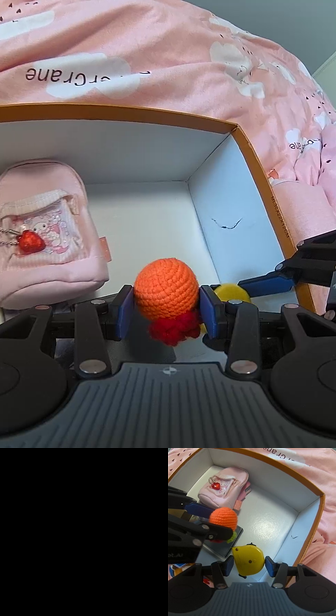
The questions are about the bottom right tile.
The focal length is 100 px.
Measured from the camera, the ball near (224, 518) is 12 cm away.
A straight line from the ball near (224, 518) to the yellow rounded plastic case near (250, 559) would be 7 cm long.
The pink mini backpack near (224, 491) and point (184, 477) are 13 cm apart.
From the viewpoint of this photo, the pink mini backpack near (224, 491) is 18 cm away.
In this photo, of point (271, 563) and the yellow rounded plastic case near (250, 559), the one closer to the camera is point (271, 563).
Point (282, 577) has a depth from the camera of 7 cm.
Point (272, 552) lies at a distance from point (271, 563) of about 12 cm.
